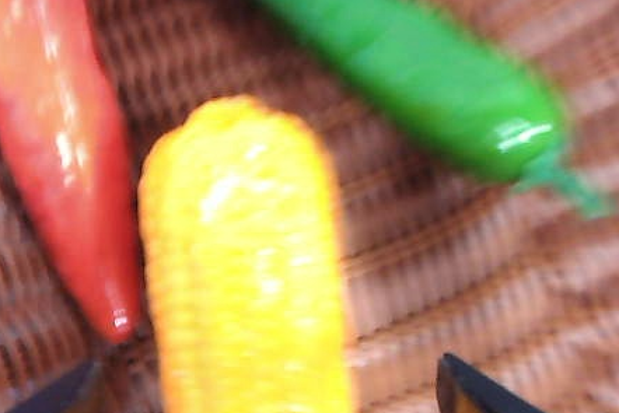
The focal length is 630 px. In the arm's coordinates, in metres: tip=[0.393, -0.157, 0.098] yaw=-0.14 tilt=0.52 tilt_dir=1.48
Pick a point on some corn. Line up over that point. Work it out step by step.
Corn: pixel (238, 228)
Where the gripper would land: (279, 368)
Error right in the picture ≈ -0.009 m
Error up in the picture ≈ 0.031 m
Picture right, in the arm's axes = (cos(yaw), sin(yaw)) = (cos(-0.14), sin(-0.14)) = (0.990, -0.140)
Picture up, in the arm's axes = (-sin(yaw), cos(yaw)) = (0.140, 0.990)
Move = error right · picture right + error up · picture up = -0.009 · (0.990, -0.140) + 0.031 · (0.140, 0.990) = (-0.005, 0.032) m
New position = tip + move = (0.393, -0.157) + (-0.005, 0.032) = (0.388, -0.125) m
Length of the move = √((-0.005)² + 0.032²) = 0.032 m
Lined up already (within 0.02 m)? 0.032 ≥ 0.02, so no
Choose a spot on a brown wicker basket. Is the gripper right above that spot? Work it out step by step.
Brown wicker basket: pixel (587, 315)
Where the gripper would land: (279, 368)
Error right in the picture ≈ 0.087 m
Error up in the picture ≈ 0.012 m
Picture right, in the arm's axes = (cos(yaw), sin(yaw)) = (cos(-0.14), sin(-0.14)) = (0.990, -0.140)
Picture up, in the arm's axes = (-sin(yaw), cos(yaw)) = (0.140, 0.990)
Move = error right · picture right + error up · picture up = 0.087 · (0.990, -0.140) + 0.012 · (0.140, 0.990) = (0.088, 0.000) m
New position = tip + move = (0.393, -0.157) + (0.088, 0.000) = (0.481, -0.157) m
Length of the move = √(0.088² + 0.000²) = 0.088 m
Lined up (within 0.02 m)? 0.088 ≥ 0.02, so no
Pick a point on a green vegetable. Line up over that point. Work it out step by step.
Green vegetable: pixel (465, 101)
Where the gripper would land: (279, 368)
Error right in the picture ≈ 0.047 m
Error up in the picture ≈ 0.066 m
Picture right, in the arm's axes = (cos(yaw), sin(yaw)) = (cos(-0.14), sin(-0.14)) = (0.990, -0.140)
Picture up, in the arm's axes = (-sin(yaw), cos(yaw)) = (0.140, 0.990)
Move = error right · picture right + error up · picture up = 0.047 · (0.990, -0.140) + 0.066 · (0.140, 0.990) = (0.056, 0.059) m
New position = tip + move = (0.393, -0.157) + (0.056, 0.059) = (0.449, -0.098) m
Length of the move = √(0.056² + 0.059²) = 0.081 m
Lined up already (within 0.02 m)? 0.081 ≥ 0.02, so no
